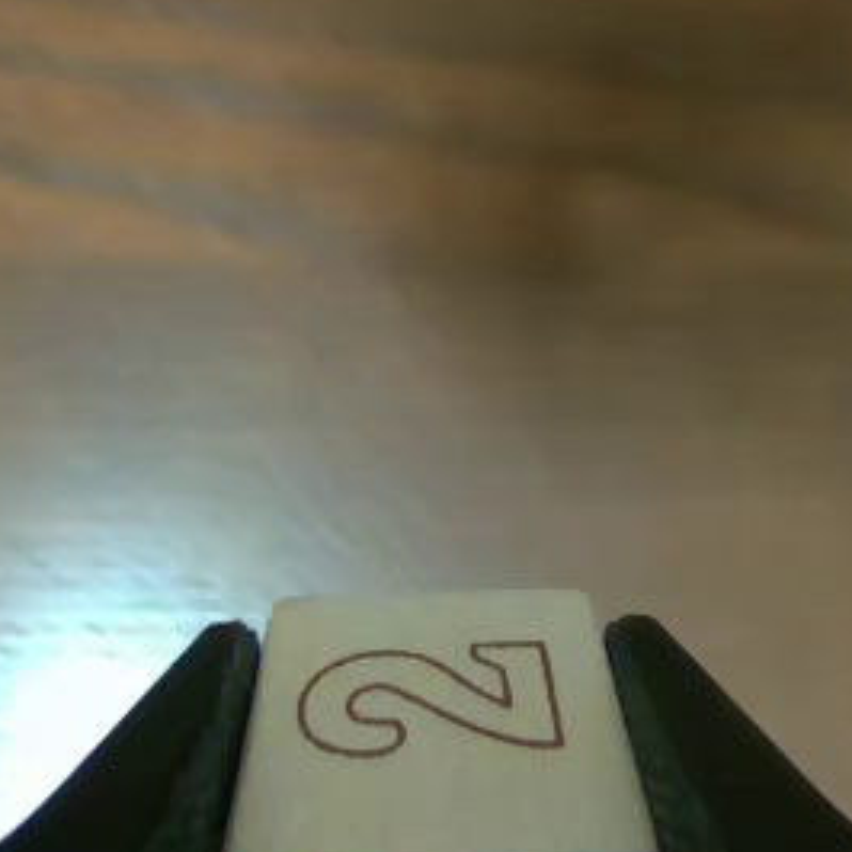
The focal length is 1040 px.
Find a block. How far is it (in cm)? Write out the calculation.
Location: (437, 786)
Edge pixels: (248, 746), (629, 746)
Span in pixels = 629 - 248 = 381 px
Real span ≈ 2.8 cm
Distance from the camera = focal length · real span / span in pixels = 1040 · 2.8 / 381 = 7.6 cm
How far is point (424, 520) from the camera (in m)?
0.173
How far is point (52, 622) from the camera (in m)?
0.174
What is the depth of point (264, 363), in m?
0.172
